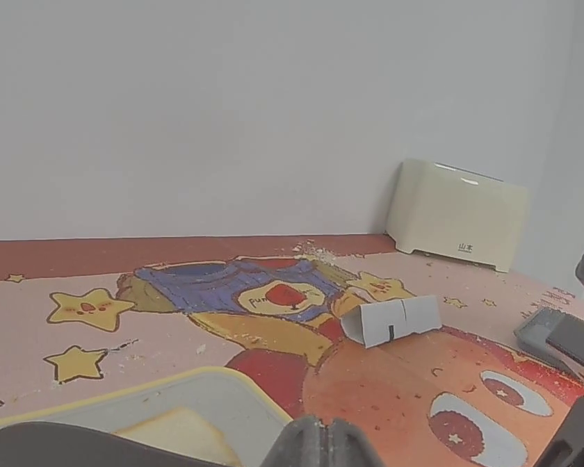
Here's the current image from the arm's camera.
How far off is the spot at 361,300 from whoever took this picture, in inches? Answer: About 14.7in.
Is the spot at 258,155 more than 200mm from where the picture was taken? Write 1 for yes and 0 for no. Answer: 1
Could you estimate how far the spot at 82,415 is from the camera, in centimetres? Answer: About 15.4cm.
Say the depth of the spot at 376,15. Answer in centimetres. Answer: About 53.6cm.
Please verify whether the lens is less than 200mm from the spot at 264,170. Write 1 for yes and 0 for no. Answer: 0
